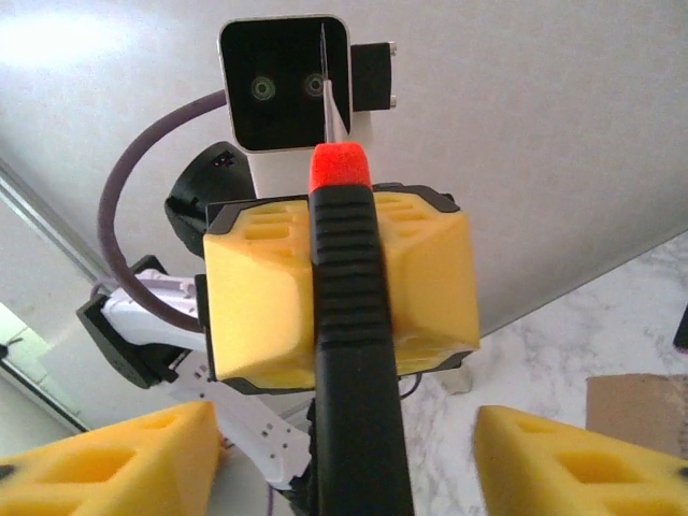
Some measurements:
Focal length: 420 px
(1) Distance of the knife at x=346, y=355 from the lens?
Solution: 2.8 in
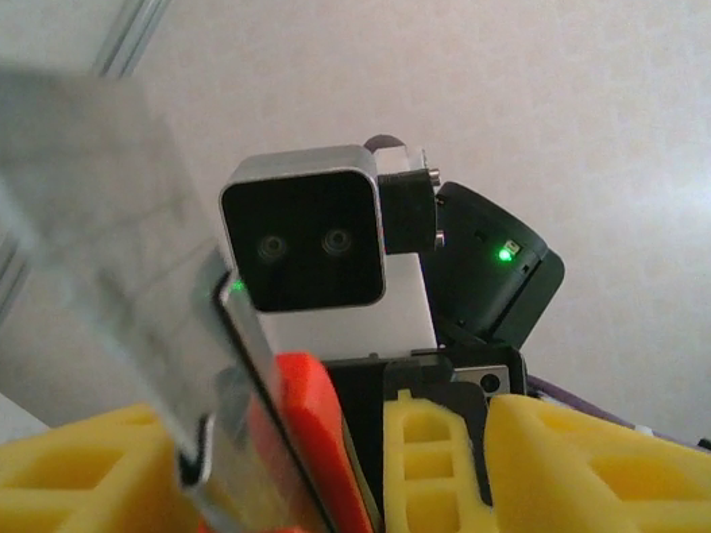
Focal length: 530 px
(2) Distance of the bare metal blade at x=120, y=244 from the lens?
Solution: 1.9 in
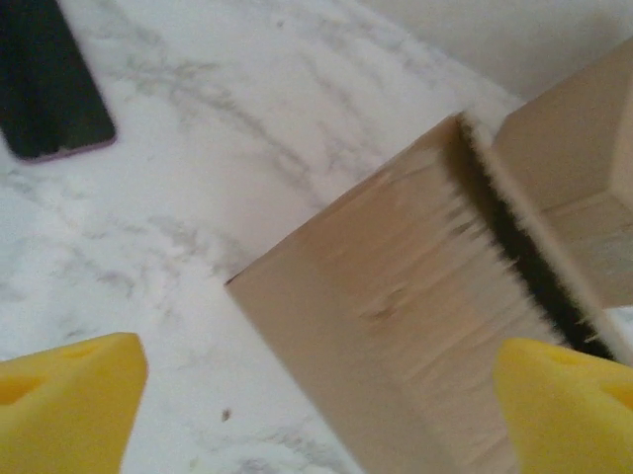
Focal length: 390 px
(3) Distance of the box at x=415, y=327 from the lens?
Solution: 6.6 in
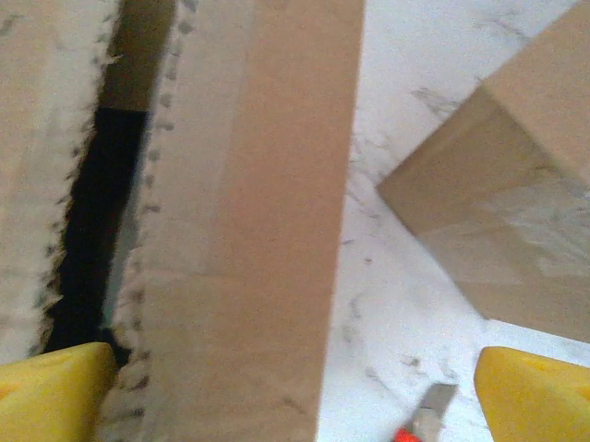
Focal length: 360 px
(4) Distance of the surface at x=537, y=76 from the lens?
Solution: 5.1 in
